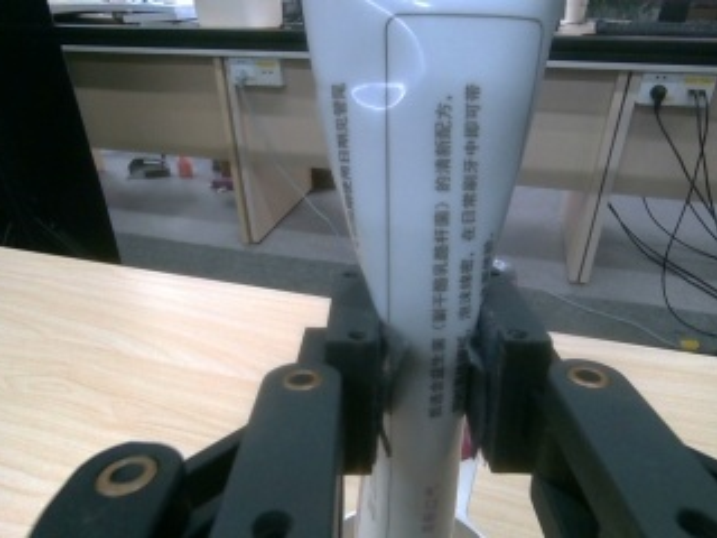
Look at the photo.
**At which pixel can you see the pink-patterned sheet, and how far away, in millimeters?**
not visible

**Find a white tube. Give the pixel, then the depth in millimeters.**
435,169, 68 millimetres

